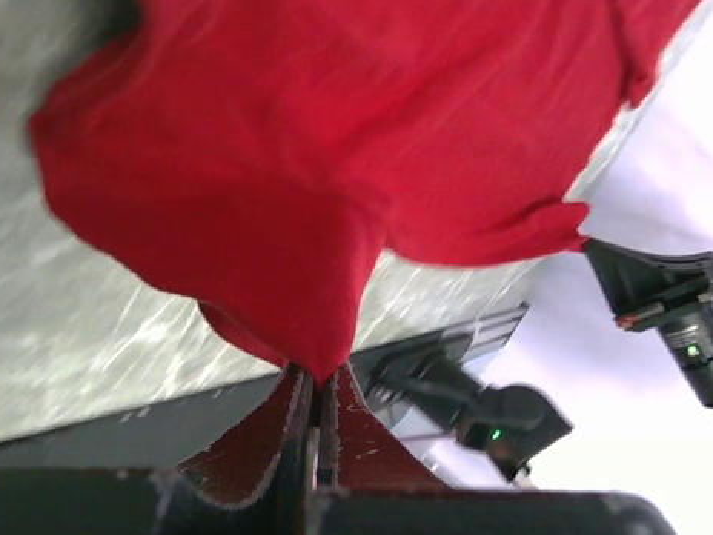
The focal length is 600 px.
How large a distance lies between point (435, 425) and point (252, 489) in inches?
20.93

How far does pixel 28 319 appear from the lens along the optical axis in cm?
22.6

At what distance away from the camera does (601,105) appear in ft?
1.837

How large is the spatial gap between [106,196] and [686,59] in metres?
0.725

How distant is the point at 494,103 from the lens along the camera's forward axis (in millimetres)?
403

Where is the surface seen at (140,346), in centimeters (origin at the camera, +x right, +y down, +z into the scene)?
(-10.3, 3.8, 28.3)

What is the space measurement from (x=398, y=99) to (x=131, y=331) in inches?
6.93

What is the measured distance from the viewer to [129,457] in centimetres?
32.5

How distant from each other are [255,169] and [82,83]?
7.8 centimetres

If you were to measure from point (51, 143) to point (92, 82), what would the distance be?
0.024 metres

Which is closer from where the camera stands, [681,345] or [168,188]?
[168,188]

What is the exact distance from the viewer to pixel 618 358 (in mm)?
784

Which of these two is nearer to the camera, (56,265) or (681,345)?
(56,265)

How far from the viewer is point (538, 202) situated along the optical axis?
580 mm

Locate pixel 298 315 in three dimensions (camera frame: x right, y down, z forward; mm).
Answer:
(-14, 12, 150)

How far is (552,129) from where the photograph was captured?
51.0 cm

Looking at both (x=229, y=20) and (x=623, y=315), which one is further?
(x=623, y=315)

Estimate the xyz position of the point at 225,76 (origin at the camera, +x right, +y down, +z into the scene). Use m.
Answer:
(-0.049, -0.071, 0.226)

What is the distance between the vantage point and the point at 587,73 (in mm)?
491

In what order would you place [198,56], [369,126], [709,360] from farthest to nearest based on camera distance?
[709,360], [369,126], [198,56]

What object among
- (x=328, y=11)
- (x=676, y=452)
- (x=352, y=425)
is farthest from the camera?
(x=676, y=452)

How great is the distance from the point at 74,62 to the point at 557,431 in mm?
493

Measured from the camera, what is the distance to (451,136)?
384mm
